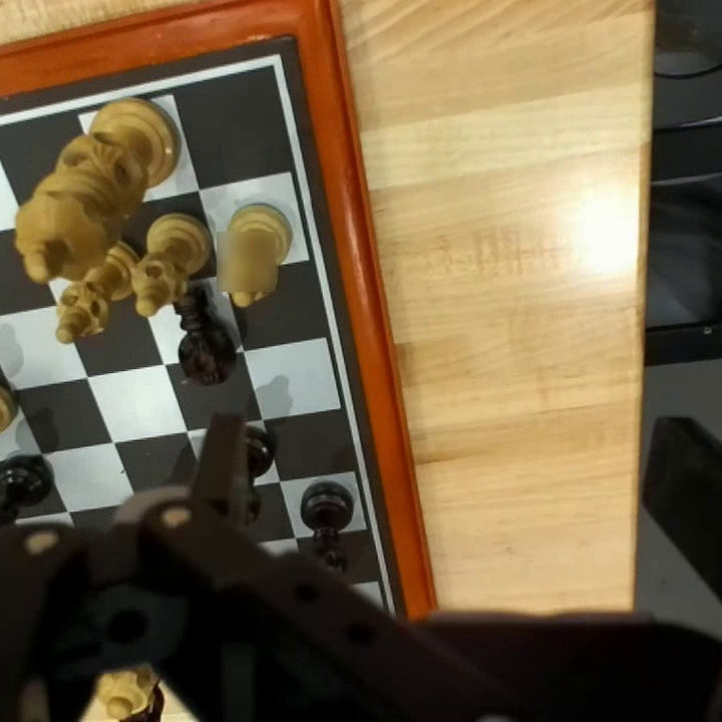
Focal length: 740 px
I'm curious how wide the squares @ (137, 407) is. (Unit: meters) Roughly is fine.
roughly 0.04 meters

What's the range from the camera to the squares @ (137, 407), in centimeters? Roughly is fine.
Depth: 37 centimeters.

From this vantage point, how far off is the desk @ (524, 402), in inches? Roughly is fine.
Maybe 15 inches.

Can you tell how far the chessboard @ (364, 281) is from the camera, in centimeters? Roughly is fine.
It's 33 centimeters away.

